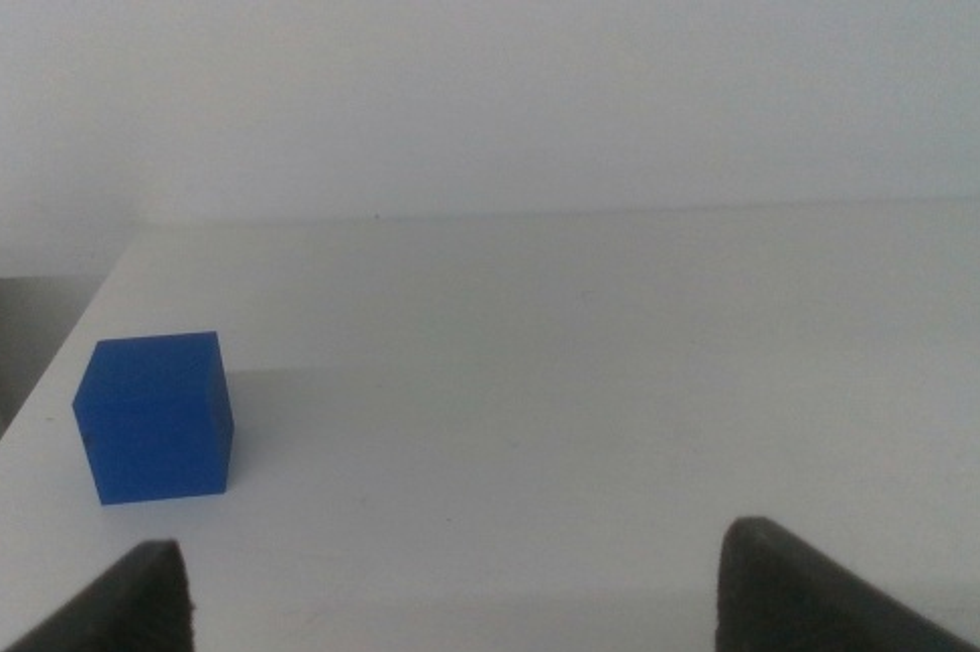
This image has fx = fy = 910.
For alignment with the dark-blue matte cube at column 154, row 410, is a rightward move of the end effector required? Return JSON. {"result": false}
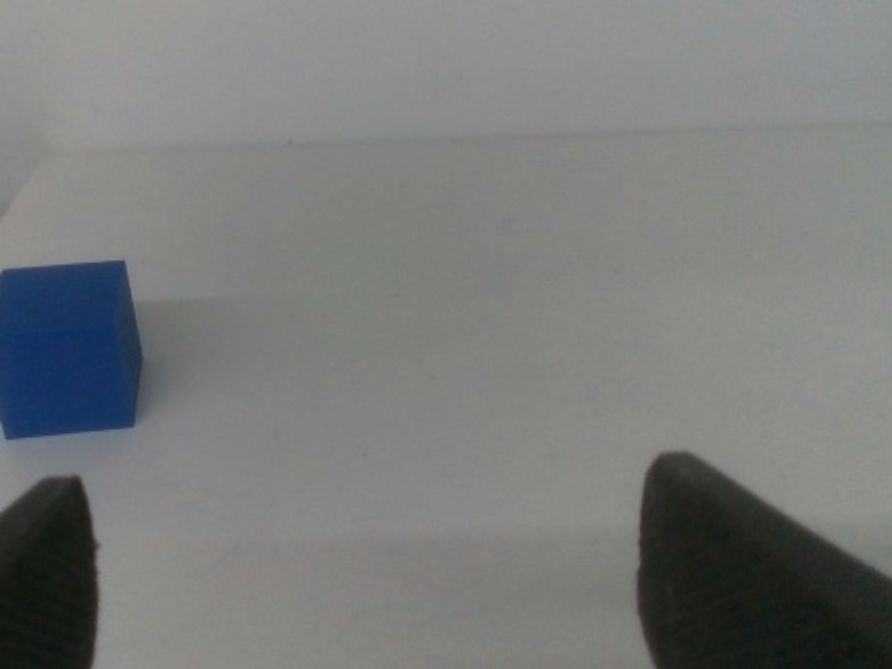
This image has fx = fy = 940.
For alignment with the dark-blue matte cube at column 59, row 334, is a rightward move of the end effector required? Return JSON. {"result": false}
